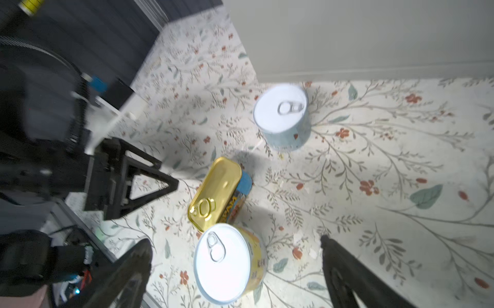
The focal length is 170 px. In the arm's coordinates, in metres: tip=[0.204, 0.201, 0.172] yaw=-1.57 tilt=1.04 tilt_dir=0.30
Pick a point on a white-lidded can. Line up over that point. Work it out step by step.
White-lidded can: pixel (230, 260)
Where the gripper would land: (291, 249)
Error right in the image ~ -0.058 m
Error up in the image ~ -0.010 m
Image right, in the arm's axes = (cos(yaw), sin(yaw)) = (cos(-1.57), sin(-1.57)) = (0.001, -1.000)
Image up, in the arm's axes = (-sin(yaw), cos(yaw)) = (1.000, 0.001)
Move = error right * image right + error up * image up = -0.058 * (0.001, -1.000) + (-0.010) * (1.000, 0.001) = (-0.010, 0.058) m
Goal = tip + move = (0.204, 0.201) + (-0.010, 0.058) = (0.194, 0.259) m
Distance to move = sqrt((-0.010)**2 + 0.058**2) = 0.059 m
Lined up already (within 0.02 m)? 0.059 >= 0.02, so no
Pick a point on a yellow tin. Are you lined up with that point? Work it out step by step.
Yellow tin: pixel (218, 200)
Where the gripper would land: (291, 249)
Error right in the image ~ -0.082 m
Error up in the image ~ 0.056 m
Image right, in the arm's axes = (cos(yaw), sin(yaw)) = (cos(-1.57), sin(-1.57)) = (0.001, -1.000)
Image up, in the arm's axes = (-sin(yaw), cos(yaw)) = (1.000, 0.001)
Move = error right * image right + error up * image up = -0.082 * (0.001, -1.000) + 0.056 * (1.000, 0.001) = (0.056, 0.082) m
Goal = tip + move = (0.204, 0.201) + (0.056, 0.082) = (0.260, 0.283) m
Distance to move = sqrt(0.056**2 + 0.082**2) = 0.099 m
Lined up (within 0.02 m)? 0.099 >= 0.02, so no
